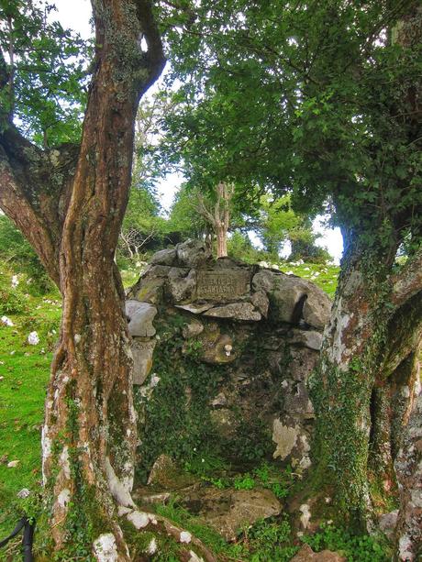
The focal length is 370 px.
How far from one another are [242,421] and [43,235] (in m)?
5.05

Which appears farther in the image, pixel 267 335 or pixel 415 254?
pixel 267 335

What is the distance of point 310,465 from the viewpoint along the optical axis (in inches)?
248

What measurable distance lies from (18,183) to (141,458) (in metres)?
4.90

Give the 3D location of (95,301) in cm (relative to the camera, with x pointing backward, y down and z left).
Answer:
(-475, 26, 148)

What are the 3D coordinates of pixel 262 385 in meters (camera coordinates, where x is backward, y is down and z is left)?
(-7.60, 2.15, -1.07)

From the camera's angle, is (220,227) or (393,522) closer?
(393,522)

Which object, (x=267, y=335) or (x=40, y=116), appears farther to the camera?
(x=267, y=335)

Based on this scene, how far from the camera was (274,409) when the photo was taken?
7.37 metres

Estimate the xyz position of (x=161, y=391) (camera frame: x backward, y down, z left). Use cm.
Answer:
(-694, 207, 94)

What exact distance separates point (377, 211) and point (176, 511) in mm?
5463

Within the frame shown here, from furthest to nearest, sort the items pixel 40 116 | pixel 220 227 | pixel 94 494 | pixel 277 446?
pixel 220 227 → pixel 277 446 → pixel 40 116 → pixel 94 494

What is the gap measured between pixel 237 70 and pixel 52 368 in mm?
4837

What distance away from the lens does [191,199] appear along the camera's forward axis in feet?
66.6

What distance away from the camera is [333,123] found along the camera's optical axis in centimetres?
464

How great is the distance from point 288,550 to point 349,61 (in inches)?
266

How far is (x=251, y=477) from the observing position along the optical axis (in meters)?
6.57

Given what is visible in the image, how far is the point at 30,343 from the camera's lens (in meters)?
10.9

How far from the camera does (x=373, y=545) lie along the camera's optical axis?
183 inches

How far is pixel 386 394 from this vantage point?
5926mm

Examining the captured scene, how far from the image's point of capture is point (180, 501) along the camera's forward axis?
5984 mm

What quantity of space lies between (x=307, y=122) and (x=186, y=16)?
2.96 meters

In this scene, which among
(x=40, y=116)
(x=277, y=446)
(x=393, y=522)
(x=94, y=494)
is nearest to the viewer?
(x=94, y=494)
